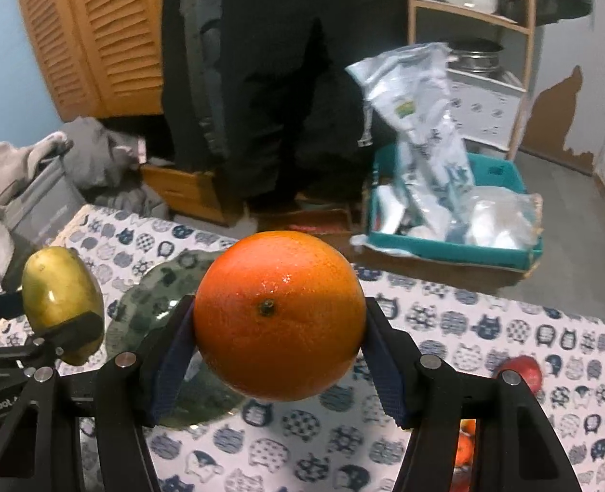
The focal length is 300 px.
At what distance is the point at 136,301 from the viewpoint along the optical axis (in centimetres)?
40.0

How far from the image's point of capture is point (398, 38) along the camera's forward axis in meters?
0.497

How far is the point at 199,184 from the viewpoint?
850 mm

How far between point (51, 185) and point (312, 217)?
68.8 centimetres

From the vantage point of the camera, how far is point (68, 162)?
2.071ft

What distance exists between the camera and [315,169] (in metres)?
0.656

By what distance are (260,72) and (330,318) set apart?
0.453 m

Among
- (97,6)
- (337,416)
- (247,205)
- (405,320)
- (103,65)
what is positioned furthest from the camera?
(247,205)

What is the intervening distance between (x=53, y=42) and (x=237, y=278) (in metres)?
1.150

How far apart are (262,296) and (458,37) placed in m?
0.911

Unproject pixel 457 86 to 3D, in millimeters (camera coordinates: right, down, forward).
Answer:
(349, -339, 519)

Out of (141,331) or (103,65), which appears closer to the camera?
(141,331)

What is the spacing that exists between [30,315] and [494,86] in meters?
0.792

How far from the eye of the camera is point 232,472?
24.3 centimetres

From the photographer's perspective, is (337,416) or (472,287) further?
(472,287)

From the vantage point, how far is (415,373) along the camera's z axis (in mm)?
72

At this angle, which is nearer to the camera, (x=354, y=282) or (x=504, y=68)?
(x=354, y=282)

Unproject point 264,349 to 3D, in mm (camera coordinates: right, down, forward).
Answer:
(-11, 32, 88)

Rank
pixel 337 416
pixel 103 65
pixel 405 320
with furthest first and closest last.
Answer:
1. pixel 103 65
2. pixel 405 320
3. pixel 337 416

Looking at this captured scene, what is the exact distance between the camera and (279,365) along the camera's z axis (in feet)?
0.291

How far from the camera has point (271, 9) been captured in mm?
368

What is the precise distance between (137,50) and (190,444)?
0.826 m

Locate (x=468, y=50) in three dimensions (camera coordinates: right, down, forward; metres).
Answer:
(0.437, -0.479, 0.546)
